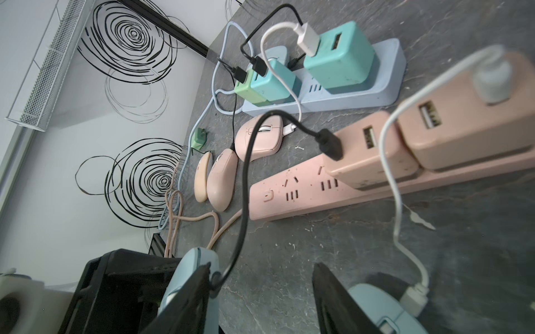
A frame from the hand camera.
Say whether I should move up or down, in my camera's view, to point at the pink charger seen at x=367, y=150. Reply in plain English. The gripper should go up.
How much approach distance remains between the fingertips and the pink power strip seen at x=303, y=194? Reply in plain English. Approximately 8.7 centimeters.
Tell me whether the jaws would still fall short of the pink charger seen at x=367, y=150 once pushed 3.9 centimeters along their axis. Answer yes or no. No
